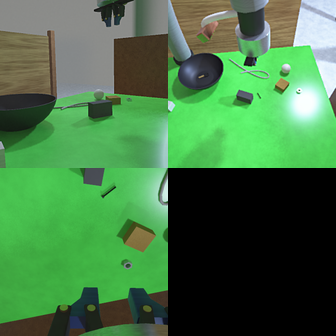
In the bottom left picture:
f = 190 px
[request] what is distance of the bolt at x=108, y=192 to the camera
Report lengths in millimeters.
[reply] 315 millimeters from the camera.
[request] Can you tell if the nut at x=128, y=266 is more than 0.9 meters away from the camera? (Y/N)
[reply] N
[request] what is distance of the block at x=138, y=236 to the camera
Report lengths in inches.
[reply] Close to 13.4 inches.
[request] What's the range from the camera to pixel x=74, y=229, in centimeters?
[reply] Close to 35.5 centimeters.
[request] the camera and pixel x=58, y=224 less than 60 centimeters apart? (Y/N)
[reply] Y
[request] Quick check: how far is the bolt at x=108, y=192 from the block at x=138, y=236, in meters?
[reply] roughly 0.092 meters
